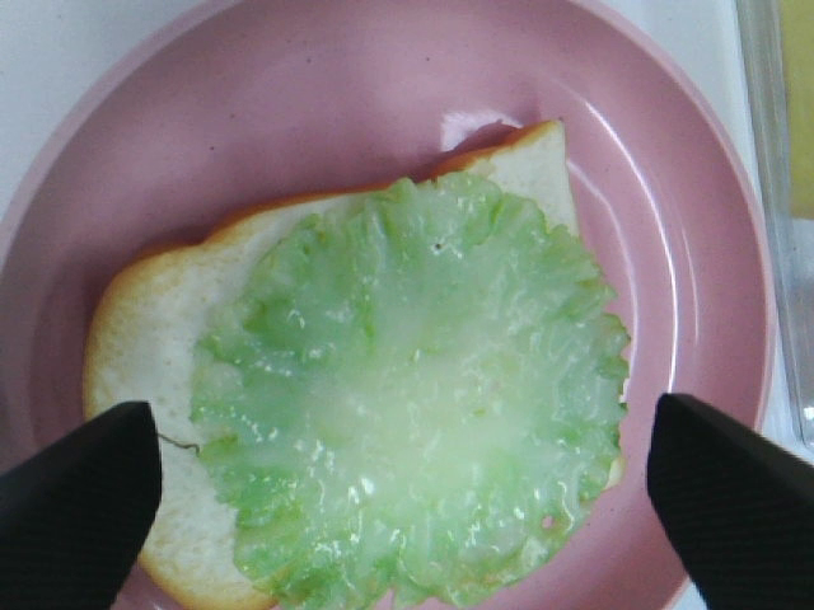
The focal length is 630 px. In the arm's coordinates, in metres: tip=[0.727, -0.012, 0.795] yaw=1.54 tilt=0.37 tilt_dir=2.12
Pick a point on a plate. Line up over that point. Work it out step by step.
Plate: pixel (256, 102)
Where the gripper would land: (357, 383)
Gap right in the picture ≈ -0.020 m
Gap up in the picture ≈ 0.067 m
Picture right, in the arm's axes = (cos(yaw), sin(yaw)) = (cos(1.54), sin(1.54)) = (0.031, 1.000)
Picture up, in the arm's axes = (-sin(yaw), cos(yaw)) = (-1.000, 0.031)
Move = gap right × picture right + gap up × picture up = -0.020 × (0.031, 1.000) + 0.067 × (-1.000, 0.031) = (-0.068, -0.018) m
Target = tip + move = (0.727, -0.012) + (-0.068, -0.018) = (0.659, -0.030) m
Distance to move = √((-0.068)² + (-0.018)²) = 0.070 m
Lined up already (within 0.02 m)? 0.070 ≥ 0.02, so no
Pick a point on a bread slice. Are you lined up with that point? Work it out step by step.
Bread slice: pixel (154, 310)
Where the gripper would land: (357, 383)
Gap right in the picture ≈ -0.046 m
Gap up in the picture ≈ 0.019 m
Picture right, in the arm's axes = (cos(yaw), sin(yaw)) = (cos(1.54), sin(1.54)) = (0.031, 1.000)
Picture up, in the arm's axes = (-sin(yaw), cos(yaw)) = (-1.000, 0.031)
Move = gap right × picture right + gap up × picture up = -0.046 × (0.031, 1.000) + 0.019 × (-1.000, 0.031) = (-0.020, -0.045) m
Target = tip + move = (0.727, -0.012) + (-0.020, -0.045) = (0.707, -0.057) m
Distance to move = √((-0.020)² + (-0.045)²) = 0.049 m
Lined up (within 0.02 m)? 0.049 ≥ 0.02, so no
